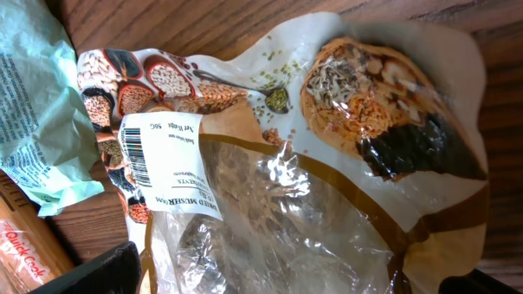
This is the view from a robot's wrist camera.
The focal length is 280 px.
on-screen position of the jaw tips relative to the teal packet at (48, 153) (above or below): below
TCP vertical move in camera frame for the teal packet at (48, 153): up
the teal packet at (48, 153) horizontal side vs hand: left
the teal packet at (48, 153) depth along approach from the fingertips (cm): 5
